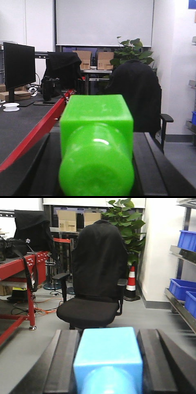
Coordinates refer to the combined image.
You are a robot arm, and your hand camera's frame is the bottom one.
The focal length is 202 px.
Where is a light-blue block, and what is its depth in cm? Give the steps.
Pixel: (108, 357)
Opposite edges: (74, 360), (142, 360)
Size in pixels = 142 - 74 = 68 px
Real size ≈ 2.8 cm
Distance from the camera = focal length × real size / size in pixels = 202 × 2.8 / 68 = 8.3 cm
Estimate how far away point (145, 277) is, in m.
2.802
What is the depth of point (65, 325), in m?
2.228
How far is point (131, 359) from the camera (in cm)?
8.2
